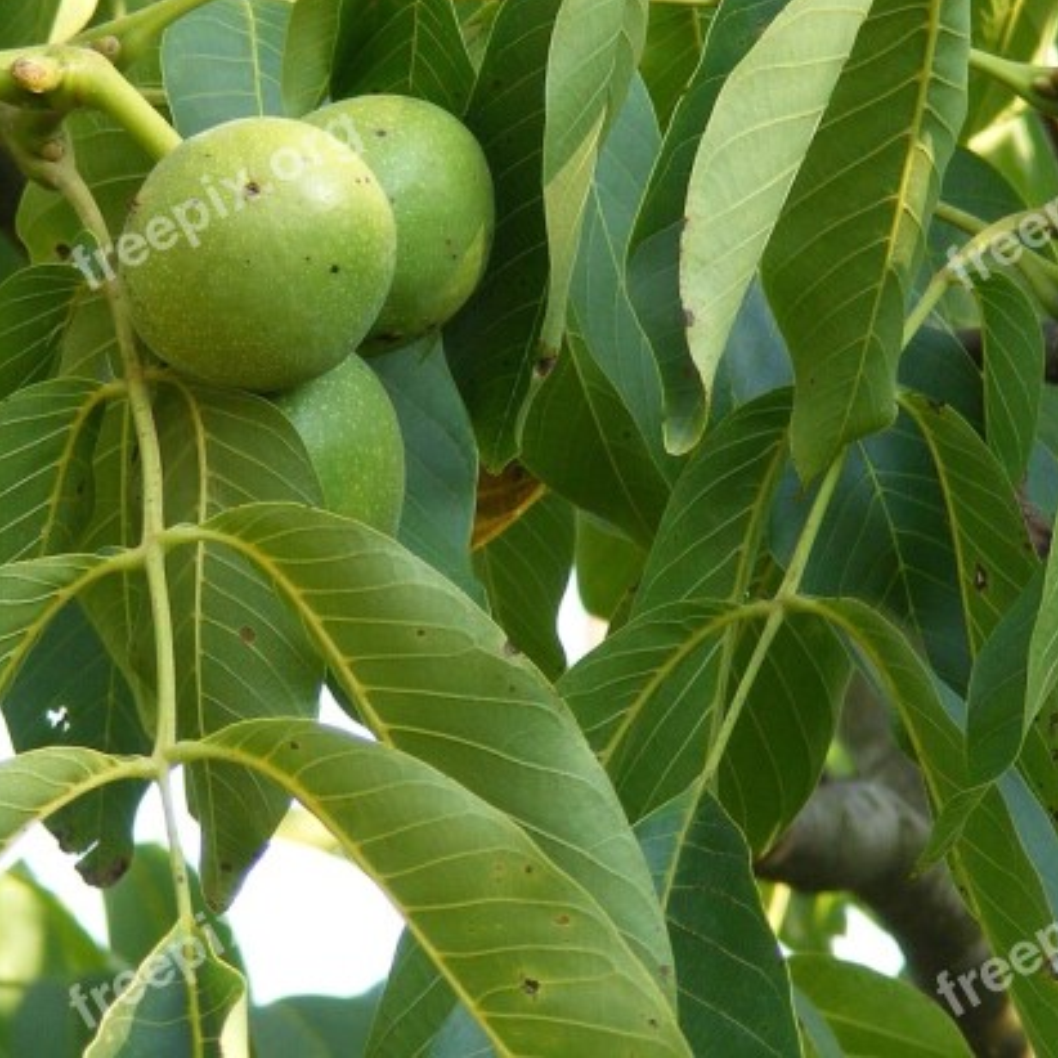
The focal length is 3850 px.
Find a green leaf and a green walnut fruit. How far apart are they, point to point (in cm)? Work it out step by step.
Green leaf: pixel (683, 140), depth ~ 61.2 cm
Green walnut fruit: pixel (258, 253), depth ~ 62.5 cm
Offset across the image ~ 7.0 cm
Depth offset = 62.5 - 61.2 = 1.3 cm
Straight-line distance = sqrt(offset across the image**2 + depth offset**2) = sqrt(7.0**2 + 1.3**2) = 7.1 cm
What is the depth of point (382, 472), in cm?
66.2
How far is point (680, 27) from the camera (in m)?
0.75
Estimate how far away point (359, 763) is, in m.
0.57
